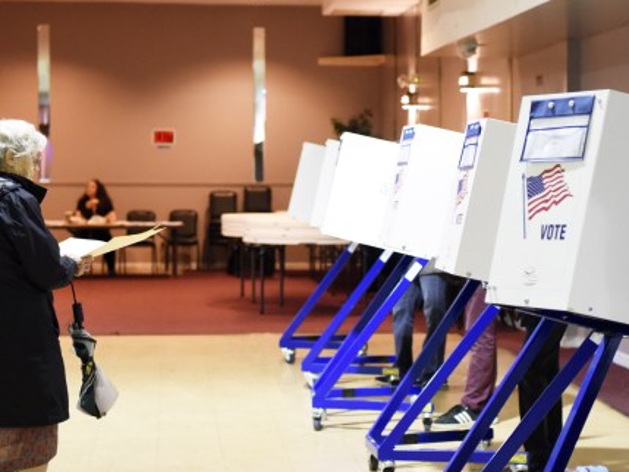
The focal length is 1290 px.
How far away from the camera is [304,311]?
8.80m

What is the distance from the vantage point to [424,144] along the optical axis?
6.02m

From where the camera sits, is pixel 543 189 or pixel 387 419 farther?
pixel 387 419

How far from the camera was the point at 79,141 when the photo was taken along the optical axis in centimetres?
1724

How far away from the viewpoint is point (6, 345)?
423 centimetres

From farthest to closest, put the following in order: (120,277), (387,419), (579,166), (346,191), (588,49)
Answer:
1. (120,277)
2. (588,49)
3. (346,191)
4. (387,419)
5. (579,166)

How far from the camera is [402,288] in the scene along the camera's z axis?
6216 mm

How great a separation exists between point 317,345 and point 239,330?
270 centimetres

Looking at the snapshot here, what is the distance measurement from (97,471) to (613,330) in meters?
2.93

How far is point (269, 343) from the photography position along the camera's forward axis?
976 centimetres

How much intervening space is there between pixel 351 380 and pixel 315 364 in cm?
30

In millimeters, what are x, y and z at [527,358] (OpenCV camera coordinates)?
(694, 399, 4199)

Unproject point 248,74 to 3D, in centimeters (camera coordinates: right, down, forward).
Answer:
(-90, -220, 1746)

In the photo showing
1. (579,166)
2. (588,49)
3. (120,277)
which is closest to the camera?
(579,166)

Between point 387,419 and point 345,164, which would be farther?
point 345,164

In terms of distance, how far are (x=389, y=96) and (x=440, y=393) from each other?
9.42 m

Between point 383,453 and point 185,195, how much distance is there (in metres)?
12.2

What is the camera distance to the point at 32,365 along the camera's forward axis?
4248mm

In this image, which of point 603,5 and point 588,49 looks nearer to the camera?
point 603,5

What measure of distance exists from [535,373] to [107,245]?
6.84 feet

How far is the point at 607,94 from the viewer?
10.6 ft

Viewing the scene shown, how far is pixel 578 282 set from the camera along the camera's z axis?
3.22 m

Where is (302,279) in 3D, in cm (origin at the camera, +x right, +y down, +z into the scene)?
(-14, 52, 1566)
